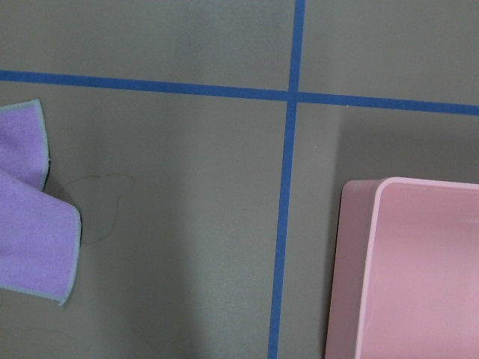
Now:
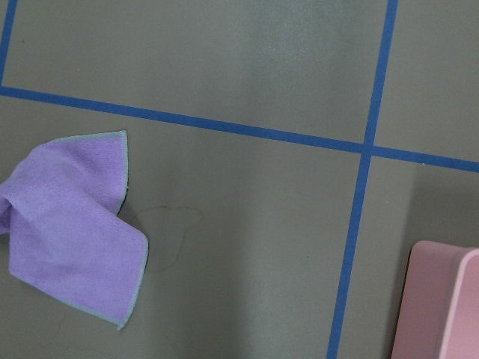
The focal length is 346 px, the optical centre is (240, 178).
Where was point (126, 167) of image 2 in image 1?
[44, 139]
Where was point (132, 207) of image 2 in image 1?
[58, 180]
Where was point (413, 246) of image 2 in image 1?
[343, 187]
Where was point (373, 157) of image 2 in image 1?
[298, 103]
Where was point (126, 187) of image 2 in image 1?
[48, 159]
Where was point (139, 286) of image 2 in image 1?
[77, 259]
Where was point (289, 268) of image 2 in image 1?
[227, 223]
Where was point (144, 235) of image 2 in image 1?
[74, 207]
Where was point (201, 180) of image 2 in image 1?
[128, 144]
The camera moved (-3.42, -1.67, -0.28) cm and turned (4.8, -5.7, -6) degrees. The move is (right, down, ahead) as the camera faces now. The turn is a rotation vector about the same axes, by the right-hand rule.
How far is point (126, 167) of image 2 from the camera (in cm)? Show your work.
In image 1: (44, 139)
Lens distortion: small
Corrected for the turn = (44, 139) rotated by (-4.8, 5.7, 6) degrees = (92, 152)
Shift in x = 92 - 126 = -34 px
Pixels from centre = 92 - 240 = -148 px
Depth = (focal length * move right - pixels from centre * move ahead) / shift = (346 * (-3.42) - (-148) * (-0.28)) / (-34) = (-1183.32 - 41.44) / (-34) = -1224.76 / (-34) = 36.0 cm
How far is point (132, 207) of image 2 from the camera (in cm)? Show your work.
In image 1: (58, 180)
Lens distortion: small
Corrected for the turn = (58, 180) rotated by (-4.8, 5.7, 6) degrees = (99, 192)
Shift in x = 99 - 132 = -33 px
Pixels from centre = 99 - 240 = -141 px
Depth = (focal length * move right - pixels from centre * move ahead) / shift = (346 * (-3.42) - (-141) * (-0.28)) / (-33) = (-1183.32 - 39.48) / (-33) = -1222.8 / (-33) = 37.1 cm
